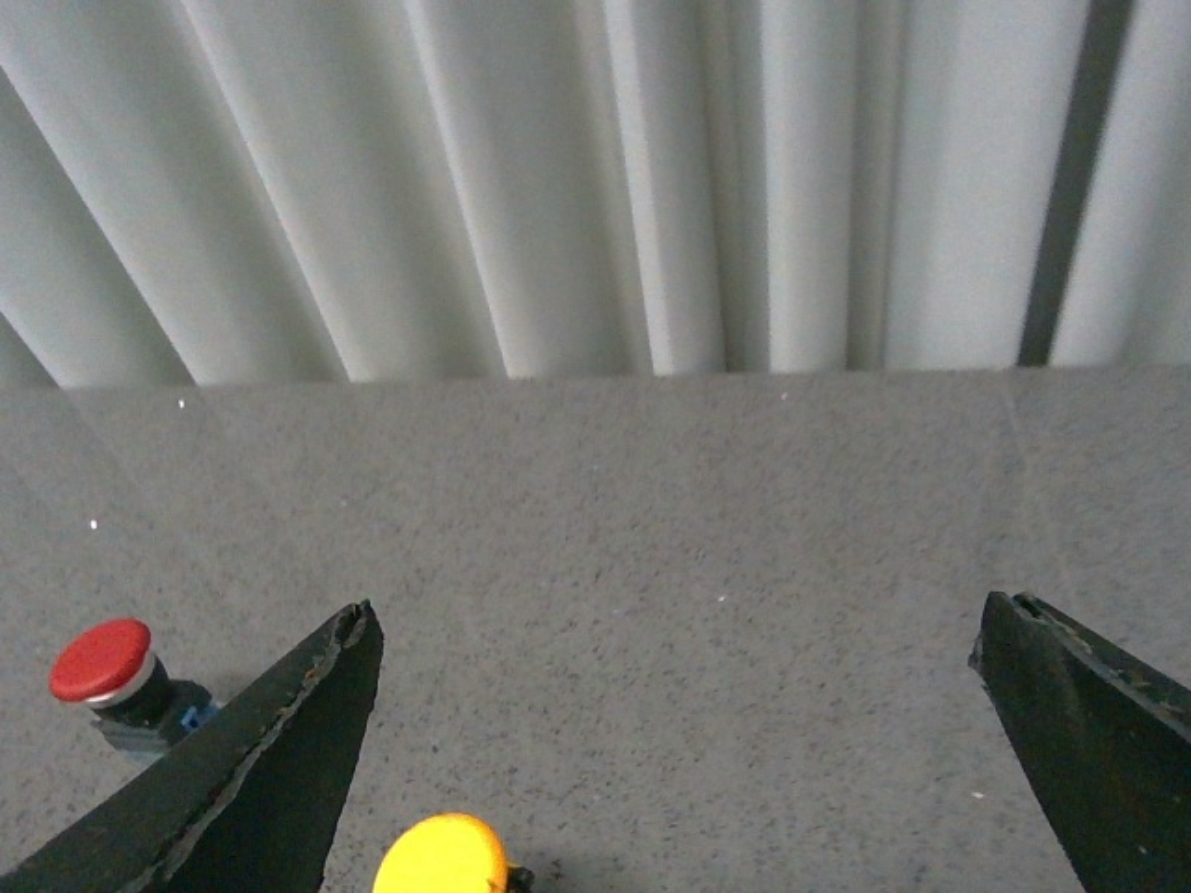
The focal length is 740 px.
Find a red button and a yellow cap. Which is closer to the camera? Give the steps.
Red button: at (105, 655), depth ~ 30.4 cm
Yellow cap: at (449, 854), depth ~ 21.5 cm
Comparison: 21.5 < 30.4
Closer to the camera: yellow cap
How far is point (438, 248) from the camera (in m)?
0.56
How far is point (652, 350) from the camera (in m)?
0.55
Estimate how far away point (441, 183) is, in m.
0.51
